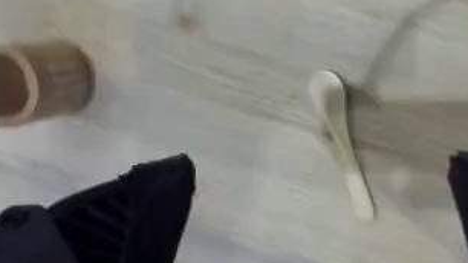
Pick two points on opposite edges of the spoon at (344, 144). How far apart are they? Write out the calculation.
Real span ≈ 11.2 cm
Edge pixels: (320, 70), (370, 219)
Span in pixels = √((370 − 320)² + (219 − 70)²) = 157 px
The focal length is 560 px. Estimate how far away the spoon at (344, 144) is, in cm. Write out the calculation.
Depth = focal length × real span / span in pixels = 560 × 11.2 / 157 = 39.9 cm
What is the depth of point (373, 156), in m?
0.395
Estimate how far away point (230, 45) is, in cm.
40.2
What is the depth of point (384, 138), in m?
0.391
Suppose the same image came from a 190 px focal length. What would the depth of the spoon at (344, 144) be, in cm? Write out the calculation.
Depth = focal length × real span / span in pixels = 190 × 11.2 / 157 = 13.6 cm
